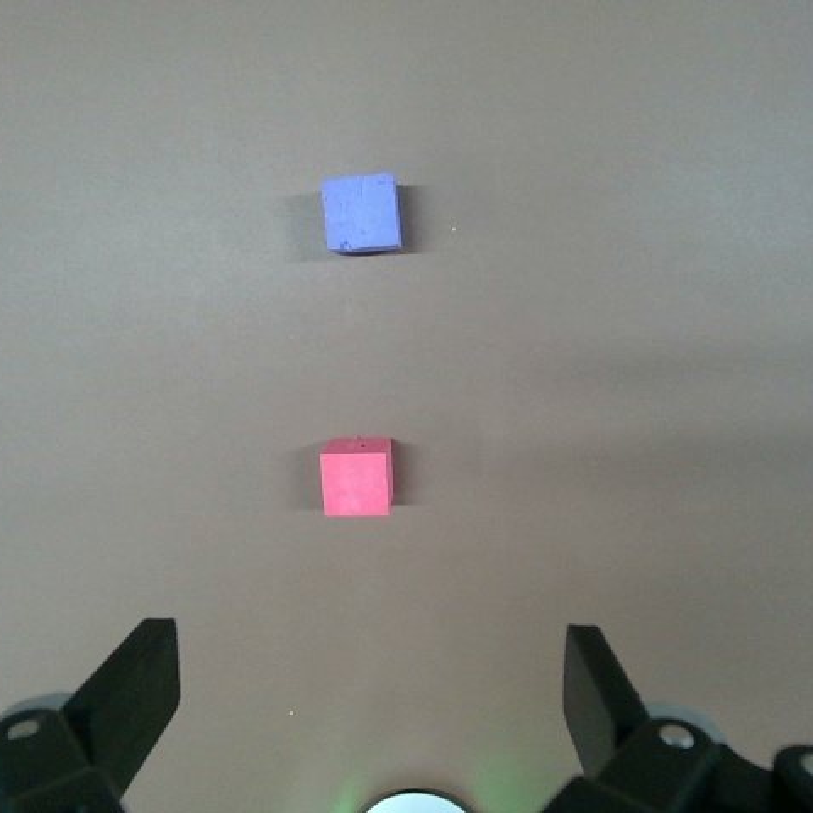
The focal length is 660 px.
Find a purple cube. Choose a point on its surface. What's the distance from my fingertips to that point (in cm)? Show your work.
Where the fingertips would meet: pixel (372, 661), depth: about 16.4 cm
Purple cube: pixel (358, 202), depth: about 55.2 cm
Ahead = object depth - fingertip depth = 55.2 - 16.4 = 38.8 cm
Right of the fingertips: about -3.6 cm
Down from the fingertips: about -24.0 cm
Total distance = sqrt(ahead^2 + right^2 + down^2) = sqrt(38.8^2 + (-3.6)^2 + (-24.0)^2) = 45.8 cm
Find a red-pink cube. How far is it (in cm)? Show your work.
Location: (358, 464)
Edges: (322, 476), (392, 476)
Size in the image = 392 - 322 = 70 px
Actual size: about 6.3 cm
Depth = focal length * actual size / size in the image = 660 * 6.3 / 70 = 59.4 cm
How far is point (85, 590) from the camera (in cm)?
69.3
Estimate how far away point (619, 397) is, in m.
0.63
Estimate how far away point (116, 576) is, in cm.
68.9
